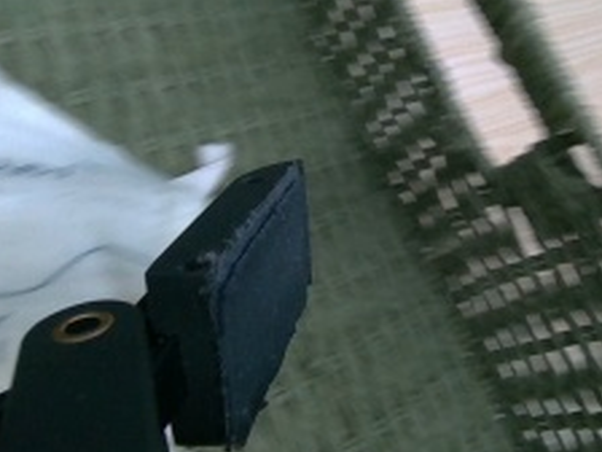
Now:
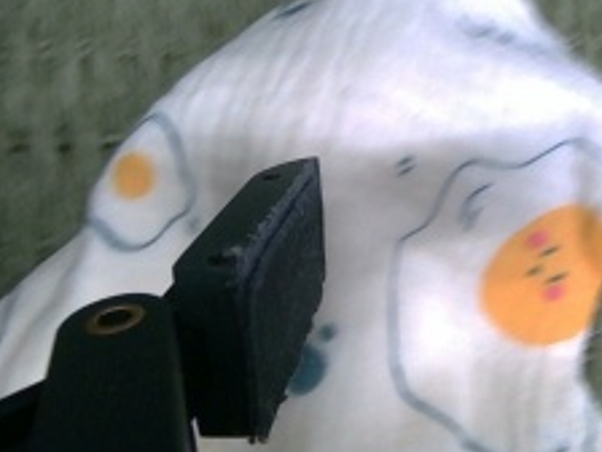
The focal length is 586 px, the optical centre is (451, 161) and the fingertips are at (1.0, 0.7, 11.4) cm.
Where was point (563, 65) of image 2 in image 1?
[102, 177]
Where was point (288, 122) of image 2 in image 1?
out of view
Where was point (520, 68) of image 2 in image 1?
[28, 196]
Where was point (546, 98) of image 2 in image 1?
[59, 217]
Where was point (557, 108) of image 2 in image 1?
[73, 224]
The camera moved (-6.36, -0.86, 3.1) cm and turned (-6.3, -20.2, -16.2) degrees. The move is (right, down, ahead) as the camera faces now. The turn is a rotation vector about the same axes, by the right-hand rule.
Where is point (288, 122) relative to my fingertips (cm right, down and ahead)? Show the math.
Same point in image 1: out of view, so can't triangulate
Depth ≈ 13.3 cm
Right of the camera = (x - centre x) · depth / focal length = (288 - 451) · 13.3 / 586 = -3.7 cm
Down from the camera = (y - centre y) · depth / focal length = (122 - 161) · 13.3 / 586 = -0.9 cm
Offset = (right, down, depth) - fingertips = (-3.7, -0.9, 13.3) - (1.0, 0.7, 11.4) = (-4.7, -1.6, 1.9) cm
Is that point where the fingertips would close? no
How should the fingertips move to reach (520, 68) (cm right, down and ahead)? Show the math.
Same point in image 1: (28, 196)
Lens distortion: small
Without the rotation = (28, 196) rotated by (6.3, 20.2, 16.2) degrees = (297, 56)
Disparity in x = 297 - 520 = -223 px
Pixels from centre = 297 - 451 = -154 px
Depth = (focal length · move right - pixels from centre · move ahead) / disparity = (586 · (-6.36) - (-154) · 3.1) / (-223) = (-3726.96 - (-477.4)) / (-223) = -3249.56 / (-223) = 14.6 cm
Right of the camera = (x - centre x) · depth / focal length = (520 - 451) · 14.6 / 586 = 1.7 cm
Down from the camera = (y - centre y) · depth / focal length = (68 - 161) · 14.6 / 586 = -2.3 cm
Offset = (right, down, depth) - fingertips = (1.7, -2.3, 14.6) - (1.0, 0.7, 11.4) = (0.7, -3.0, 3.2) cm
Is that point where the fingertips would close? no
